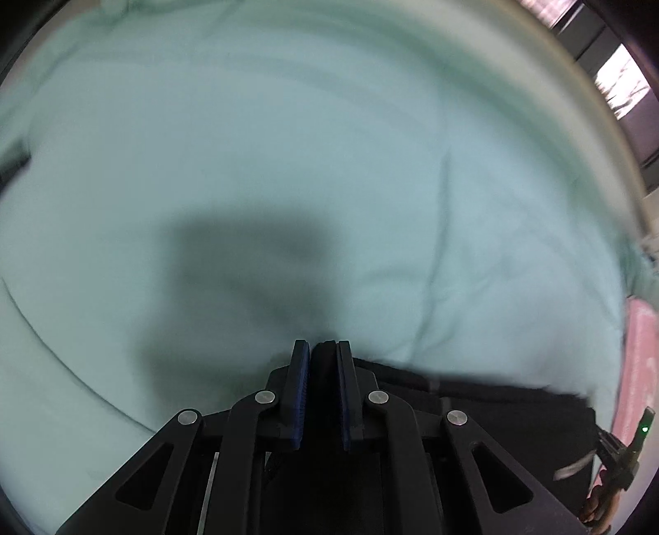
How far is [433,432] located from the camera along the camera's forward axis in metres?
0.062

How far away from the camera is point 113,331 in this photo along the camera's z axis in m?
0.125

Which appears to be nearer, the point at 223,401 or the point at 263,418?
the point at 263,418

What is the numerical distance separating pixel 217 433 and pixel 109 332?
0.428 feet

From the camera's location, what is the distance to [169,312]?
14.1 cm

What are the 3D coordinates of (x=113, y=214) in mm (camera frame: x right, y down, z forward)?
(-165, -51, 142)

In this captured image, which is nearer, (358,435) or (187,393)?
(358,435)

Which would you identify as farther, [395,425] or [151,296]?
[151,296]

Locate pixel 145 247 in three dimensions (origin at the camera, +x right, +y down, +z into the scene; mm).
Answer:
(-126, -22, 144)

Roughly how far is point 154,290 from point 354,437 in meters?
0.150

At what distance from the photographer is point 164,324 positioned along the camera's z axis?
13.8cm

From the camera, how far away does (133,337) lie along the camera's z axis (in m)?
0.129

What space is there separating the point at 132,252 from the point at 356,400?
171 mm

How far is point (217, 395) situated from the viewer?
0.447ft

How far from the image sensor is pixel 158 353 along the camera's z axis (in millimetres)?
132

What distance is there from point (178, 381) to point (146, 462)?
102 millimetres

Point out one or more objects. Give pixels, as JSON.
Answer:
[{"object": "wrinkled mint sheet", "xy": [288, 144]}, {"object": "black garment", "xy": [494, 395]}, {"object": "green light", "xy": [645, 429]}]

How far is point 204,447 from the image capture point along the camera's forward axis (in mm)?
59
